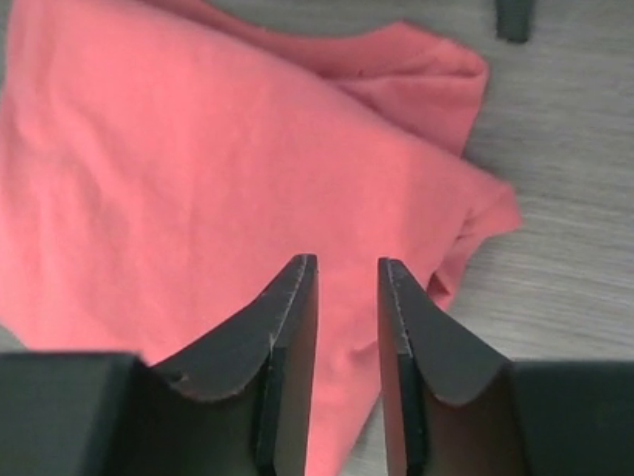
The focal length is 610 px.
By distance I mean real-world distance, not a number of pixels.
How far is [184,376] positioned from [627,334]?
0.750 feet

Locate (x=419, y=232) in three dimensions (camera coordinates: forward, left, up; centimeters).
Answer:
(23.8, -4.1, 0.2)

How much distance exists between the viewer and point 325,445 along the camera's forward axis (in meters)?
0.25

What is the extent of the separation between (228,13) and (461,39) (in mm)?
121

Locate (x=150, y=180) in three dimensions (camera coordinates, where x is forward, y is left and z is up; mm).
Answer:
(271, 73, 26)

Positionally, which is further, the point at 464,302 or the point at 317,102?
the point at 464,302

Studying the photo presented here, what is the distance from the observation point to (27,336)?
307mm

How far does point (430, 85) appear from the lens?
26.4 cm

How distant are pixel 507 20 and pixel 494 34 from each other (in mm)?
27

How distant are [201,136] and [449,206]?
0.364ft

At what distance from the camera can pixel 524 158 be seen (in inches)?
10.23

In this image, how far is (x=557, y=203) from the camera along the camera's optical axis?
256 millimetres

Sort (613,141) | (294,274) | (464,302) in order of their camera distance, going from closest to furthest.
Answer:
1. (294,274)
2. (613,141)
3. (464,302)

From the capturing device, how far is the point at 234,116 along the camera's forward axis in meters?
0.26

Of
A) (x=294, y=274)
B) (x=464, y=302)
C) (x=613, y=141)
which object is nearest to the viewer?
(x=294, y=274)

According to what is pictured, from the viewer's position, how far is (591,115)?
0.816ft

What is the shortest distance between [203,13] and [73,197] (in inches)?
4.44

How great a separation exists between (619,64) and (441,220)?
103 millimetres

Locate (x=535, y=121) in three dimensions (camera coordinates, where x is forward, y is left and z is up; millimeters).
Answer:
(257, -96, 51)

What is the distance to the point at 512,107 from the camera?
0.26 meters

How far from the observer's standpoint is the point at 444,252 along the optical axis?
0.24 m

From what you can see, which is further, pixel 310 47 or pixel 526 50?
pixel 310 47

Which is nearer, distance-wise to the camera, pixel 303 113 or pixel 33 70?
pixel 303 113
